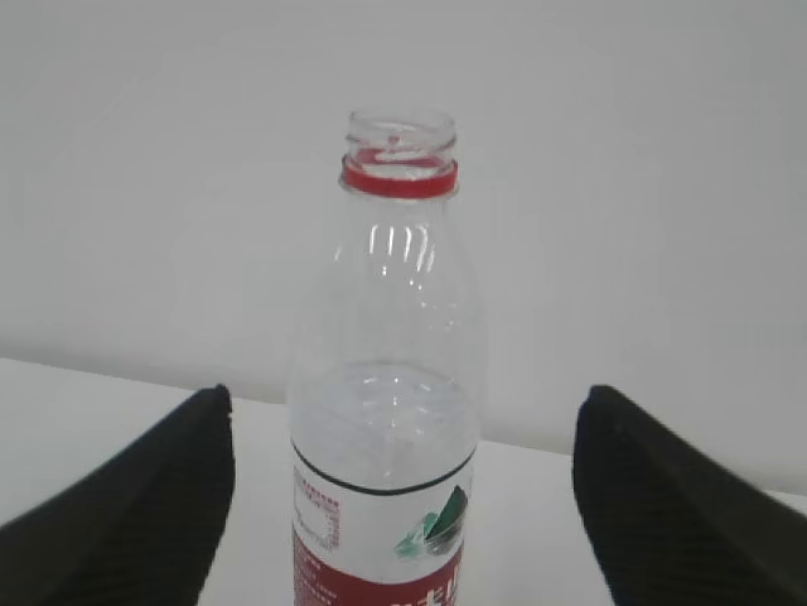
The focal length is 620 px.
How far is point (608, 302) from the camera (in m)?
0.353
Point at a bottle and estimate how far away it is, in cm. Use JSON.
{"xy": [387, 381], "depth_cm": 18.7}
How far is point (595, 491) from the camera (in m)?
0.105
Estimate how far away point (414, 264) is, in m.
0.367
